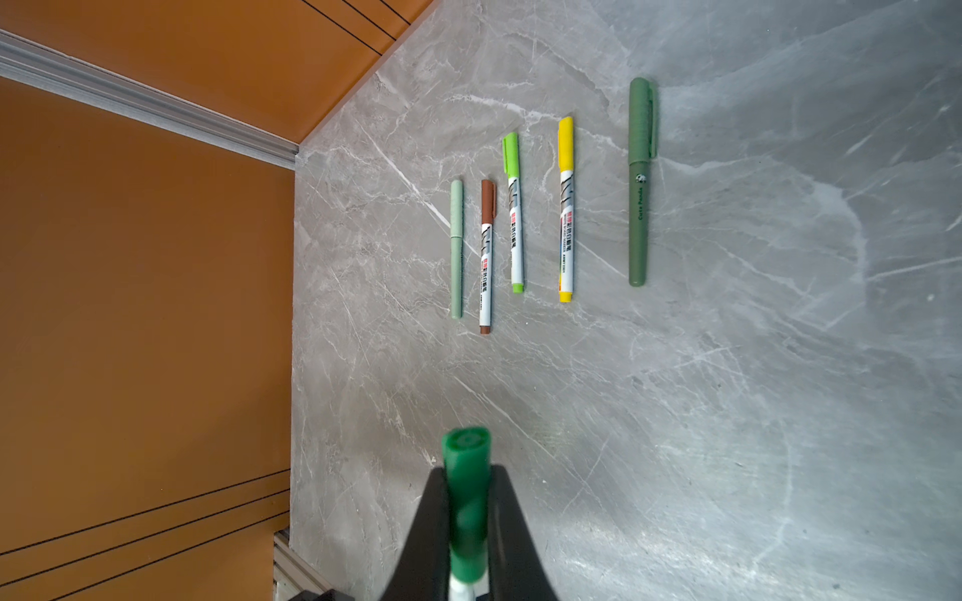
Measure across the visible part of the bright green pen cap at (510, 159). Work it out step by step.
Actual size ≈ 3.9 cm
Edge pixels: (509, 133), (511, 177)
Size in the image = sqrt((511 - 509)^2 + (177 - 133)^2) = 44 px
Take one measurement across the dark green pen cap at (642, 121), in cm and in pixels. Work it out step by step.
Actual size ≈ 5.5 cm
Edge pixels: (642, 161), (643, 78)
Size in the image = sqrt((643 - 642)^2 + (161 - 78)^2) = 83 px
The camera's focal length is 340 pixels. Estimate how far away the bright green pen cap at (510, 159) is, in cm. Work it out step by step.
Depth = focal length * actual size / size in the image = 340 * 3.9 / 44 = 30.1 cm
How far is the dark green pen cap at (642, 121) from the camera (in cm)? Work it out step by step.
Depth = focal length * actual size / size in the image = 340 * 5.5 / 83 = 22.5 cm
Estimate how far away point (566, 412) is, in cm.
27.1
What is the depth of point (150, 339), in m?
0.551
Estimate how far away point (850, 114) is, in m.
0.177
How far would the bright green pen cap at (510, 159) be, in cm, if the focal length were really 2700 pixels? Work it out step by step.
Depth = focal length * actual size / size in the image = 2700 * 3.9 / 44 = 239.3 cm
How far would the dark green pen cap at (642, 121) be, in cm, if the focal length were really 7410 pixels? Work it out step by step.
Depth = focal length * actual size / size in the image = 7410 * 5.5 / 83 = 491.0 cm
